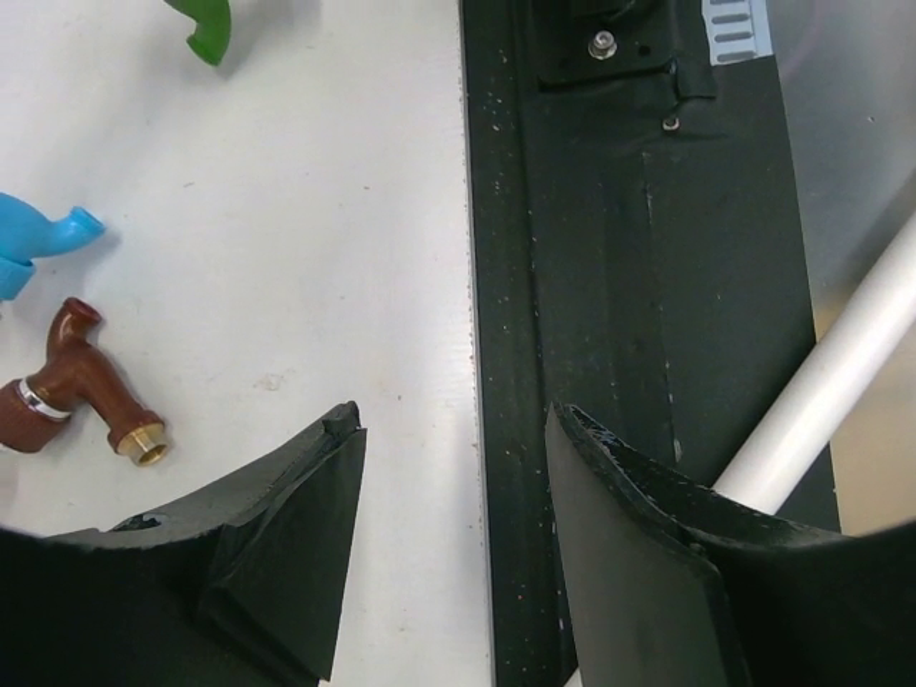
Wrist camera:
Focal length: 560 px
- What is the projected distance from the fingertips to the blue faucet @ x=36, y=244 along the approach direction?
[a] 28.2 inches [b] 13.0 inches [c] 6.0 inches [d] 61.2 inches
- c
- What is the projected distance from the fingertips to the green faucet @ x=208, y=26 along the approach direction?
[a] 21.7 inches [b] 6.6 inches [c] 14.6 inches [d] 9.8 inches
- d
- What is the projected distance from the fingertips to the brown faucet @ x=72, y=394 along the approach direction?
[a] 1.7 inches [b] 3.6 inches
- b
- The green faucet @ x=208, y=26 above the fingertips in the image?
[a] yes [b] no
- a
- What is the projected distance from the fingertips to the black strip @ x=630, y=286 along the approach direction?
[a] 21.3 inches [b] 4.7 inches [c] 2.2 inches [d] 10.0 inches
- b
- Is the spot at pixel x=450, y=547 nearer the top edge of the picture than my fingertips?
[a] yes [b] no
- b
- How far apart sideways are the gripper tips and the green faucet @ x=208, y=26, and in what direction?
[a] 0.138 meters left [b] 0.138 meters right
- a
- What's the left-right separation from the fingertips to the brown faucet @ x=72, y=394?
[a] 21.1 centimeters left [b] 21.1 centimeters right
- a
